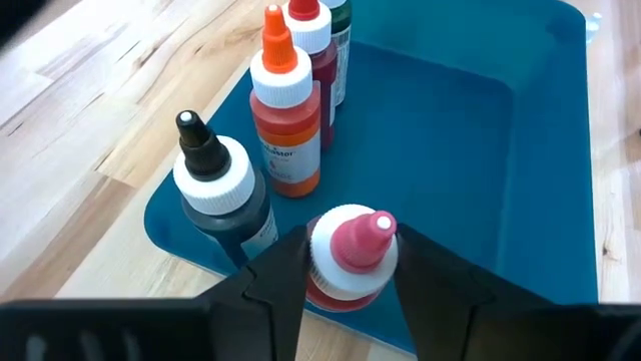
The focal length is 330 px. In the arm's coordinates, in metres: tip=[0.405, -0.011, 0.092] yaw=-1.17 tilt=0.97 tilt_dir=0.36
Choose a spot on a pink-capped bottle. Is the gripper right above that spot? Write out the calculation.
Pink-capped bottle: at (345, 263)
Where the gripper would land: (352, 240)
Offset right in the picture ≈ -0.004 m
Offset up in the picture ≈ -0.012 m
Picture right, in the arm's axes = (cos(yaw), sin(yaw)) = (cos(-1.17), sin(-1.17)) = (0.390, -0.921)
Picture up, in the arm's axes = (-sin(yaw), cos(yaw)) = (0.921, 0.390)
Move = offset right × picture right + offset up × picture up = -0.004 × (0.390, -0.921) + (-0.012) × (0.921, 0.390) = (-0.013, -0.001) m
New position = tip + move = (0.405, -0.011) + (-0.013, -0.001) = (0.392, -0.012) m
Distance to move = √((-0.013)² + (-0.001)²) = 0.013 m
Lined up (within 0.02 m)? 0.013 < 0.02, so yes
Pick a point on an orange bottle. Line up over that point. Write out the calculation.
Orange bottle: at (288, 119)
Where the gripper would land: (352, 240)
Offset right in the picture ≈ -0.025 m
Offset up in the picture ≈ 0.064 m
Picture right, in the arm's axes = (cos(yaw), sin(yaw)) = (cos(-1.17), sin(-1.17)) = (0.390, -0.921)
Picture up, in the arm's axes = (-sin(yaw), cos(yaw)) = (0.921, 0.390)
Move = offset right × picture right + offset up × picture up = -0.025 × (0.390, -0.921) + 0.064 × (0.921, 0.390) = (0.049, 0.048) m
New position = tip + move = (0.405, -0.011) + (0.049, 0.048) = (0.454, 0.037) m
Distance to move = √(0.049² + 0.048²) = 0.069 m
Already lined up (within 0.02 m)? 0.069 ≥ 0.02, so no
